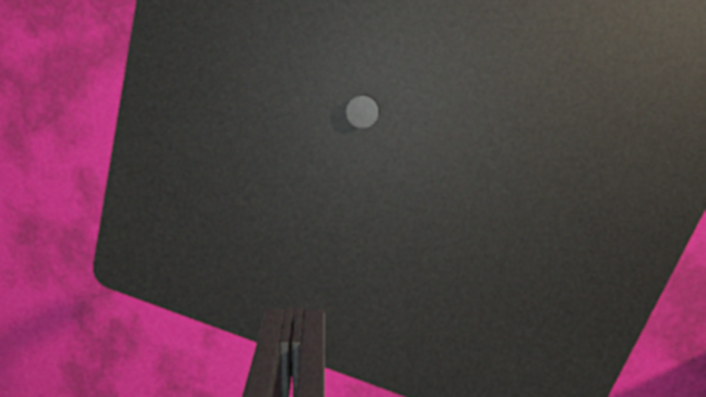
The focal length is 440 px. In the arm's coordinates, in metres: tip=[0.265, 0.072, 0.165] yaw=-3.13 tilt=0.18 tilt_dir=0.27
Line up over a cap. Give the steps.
Cap: pixel (362, 111)
Where the gripper would land: (359, 177)
Offset right in the image ≈ 0.003 m
Offset up in the image ≈ 0.052 m
Image right, in the arm's axes = (cos(yaw), sin(yaw)) = (cos(-3.13), sin(-3.13)) = (-1.000, -0.012)
Image up, in the arm's axes = (-sin(yaw), cos(yaw)) = (0.012, -1.000)
Move = offset right × image right + offset up × image up = 0.003 × (-1.000, -0.012) + 0.052 × (0.012, -1.000) = (-0.002, -0.052) m
Target = tip + move = (0.265, 0.072) + (-0.002, -0.052) = (0.263, 0.020) m
Distance to move = √((-0.002)² + (-0.052)²) = 0.052 m
Lined up to begin with (within 0.02 m)? 0.052 ≥ 0.02, so no
